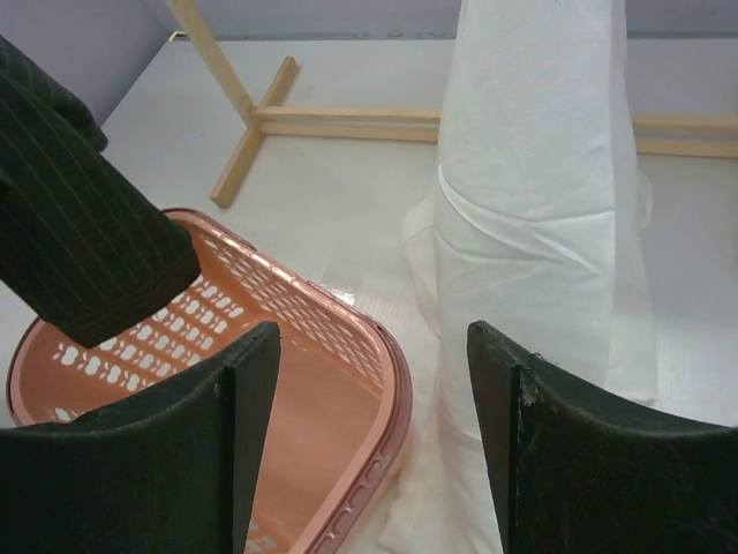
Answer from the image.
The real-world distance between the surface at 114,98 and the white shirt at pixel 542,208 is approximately 0.91 metres.
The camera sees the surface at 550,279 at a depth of 0.19 metres.
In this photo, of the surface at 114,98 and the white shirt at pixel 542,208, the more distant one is the surface at 114,98.
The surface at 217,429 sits 0.09 metres from the camera.
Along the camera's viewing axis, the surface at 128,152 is 0.73 metres out.
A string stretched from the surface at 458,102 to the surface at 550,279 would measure 0.08 metres.
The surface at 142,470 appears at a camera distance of 0.06 metres.
